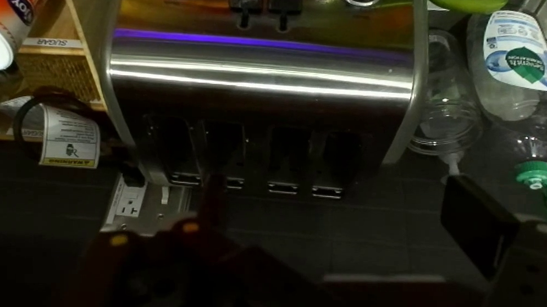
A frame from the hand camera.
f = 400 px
Is the toaster at x=263, y=81 out past 80 centimetres from the camera? -> no
How far is point x=280, y=252 located from the toaster at x=263, y=81? Roughly is fine. Say it as you would aloud. -> twenty-five centimetres
Which is further off, the wooden organizer at x=89, y=9 or point x=38, y=271? -> point x=38, y=271
